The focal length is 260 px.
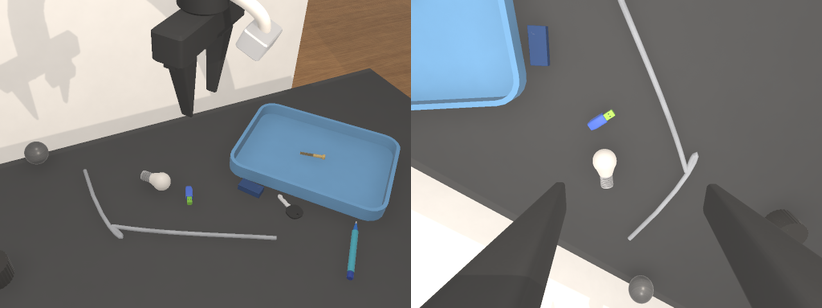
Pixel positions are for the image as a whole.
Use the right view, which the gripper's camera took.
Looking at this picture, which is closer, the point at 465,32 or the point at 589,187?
the point at 465,32

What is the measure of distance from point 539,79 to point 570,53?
0.154ft

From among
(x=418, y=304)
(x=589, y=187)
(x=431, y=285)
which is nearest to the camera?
(x=589, y=187)

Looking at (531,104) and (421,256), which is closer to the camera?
(531,104)

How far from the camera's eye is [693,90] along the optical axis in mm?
303

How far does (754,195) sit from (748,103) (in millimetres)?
135

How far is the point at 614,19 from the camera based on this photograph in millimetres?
273

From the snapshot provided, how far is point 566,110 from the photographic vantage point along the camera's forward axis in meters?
0.312

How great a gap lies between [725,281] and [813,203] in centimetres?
18.5

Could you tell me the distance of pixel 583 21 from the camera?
0.897ft

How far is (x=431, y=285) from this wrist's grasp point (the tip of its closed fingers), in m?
0.600

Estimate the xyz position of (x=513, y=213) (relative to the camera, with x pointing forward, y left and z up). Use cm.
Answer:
(37.4, 14.9, -8.6)

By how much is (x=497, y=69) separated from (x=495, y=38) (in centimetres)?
3.2

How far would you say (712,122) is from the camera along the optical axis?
1.047ft

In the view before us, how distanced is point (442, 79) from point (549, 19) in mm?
140

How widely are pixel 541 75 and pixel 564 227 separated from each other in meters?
0.217

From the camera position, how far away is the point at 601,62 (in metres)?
0.290

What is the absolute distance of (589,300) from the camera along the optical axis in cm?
71.7

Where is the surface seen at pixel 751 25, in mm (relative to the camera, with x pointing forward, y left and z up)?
(275, -144, 138)

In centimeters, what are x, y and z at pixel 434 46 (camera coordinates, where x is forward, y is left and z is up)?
(28.0, 19.6, 11.7)

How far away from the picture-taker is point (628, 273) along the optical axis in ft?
1.390

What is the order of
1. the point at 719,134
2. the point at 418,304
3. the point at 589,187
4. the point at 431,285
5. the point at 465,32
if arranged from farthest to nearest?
1. the point at 431,285
2. the point at 418,304
3. the point at 589,187
4. the point at 719,134
5. the point at 465,32

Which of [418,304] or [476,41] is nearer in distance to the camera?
[476,41]

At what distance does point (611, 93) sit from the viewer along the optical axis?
0.998 ft

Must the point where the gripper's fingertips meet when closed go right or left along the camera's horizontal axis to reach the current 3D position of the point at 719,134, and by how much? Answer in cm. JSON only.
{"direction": "right", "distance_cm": 12.1}

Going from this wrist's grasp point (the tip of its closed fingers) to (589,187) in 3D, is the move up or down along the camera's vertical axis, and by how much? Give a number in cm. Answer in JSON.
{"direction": "down", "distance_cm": 2.9}

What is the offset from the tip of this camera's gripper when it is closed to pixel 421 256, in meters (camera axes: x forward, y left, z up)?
(0.434, 0.413, -0.194)
